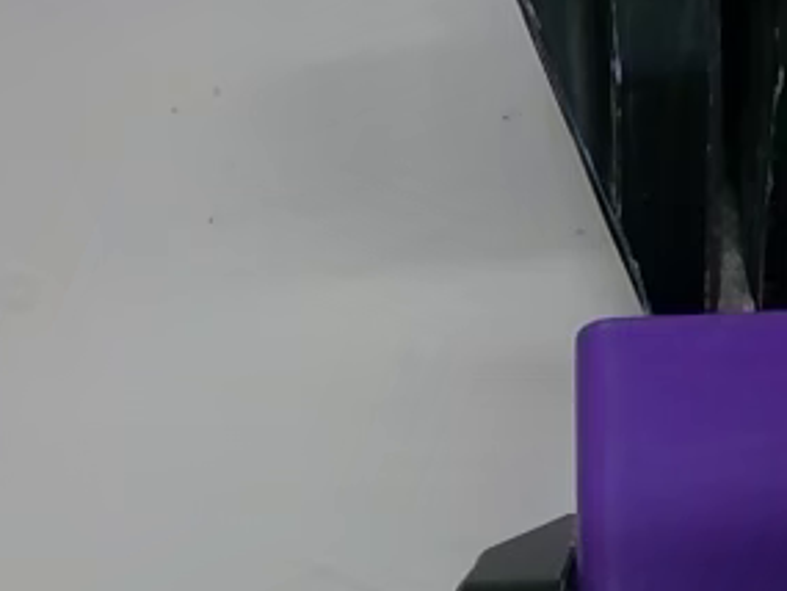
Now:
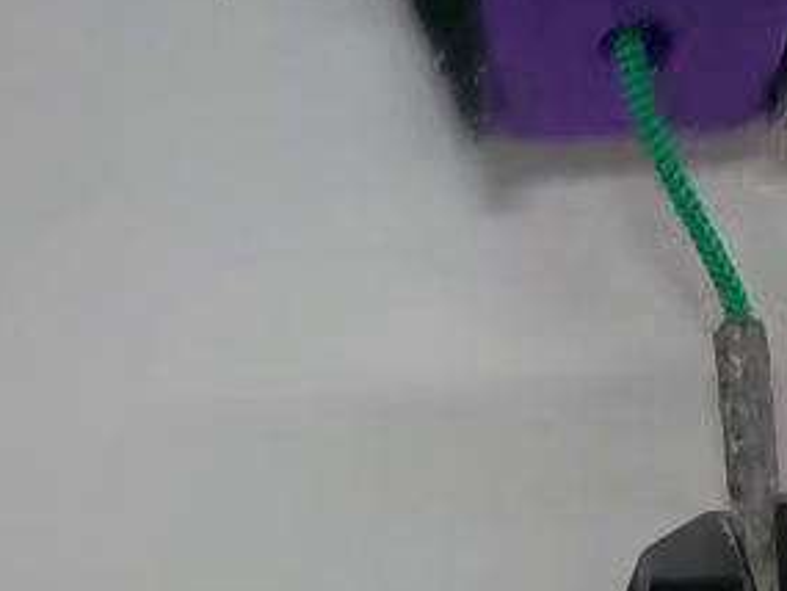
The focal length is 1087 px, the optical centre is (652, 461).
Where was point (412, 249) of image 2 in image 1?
[402, 494]
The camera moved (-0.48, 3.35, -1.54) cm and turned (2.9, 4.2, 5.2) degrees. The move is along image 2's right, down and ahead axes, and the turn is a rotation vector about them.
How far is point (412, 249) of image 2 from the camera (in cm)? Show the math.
Same point in image 1: (402, 494)
Lens distortion: small
With the camera's turn undone = (402, 494) rotated by (-2.9, -4.2, -5.2) degrees = (322, 577)
Shift in y = 577 - 249 = 328 px
Pixels from centre = 577 - 461 = 116 px
Depth = (focal length * move down - pixels from centre * move ahead) / shift = (1087 * 3.35 - 116 * (-1.54)) / 328 = (3641.45 - (-178.64)) / 328 = 3820.09 / 328 = 11.6 cm
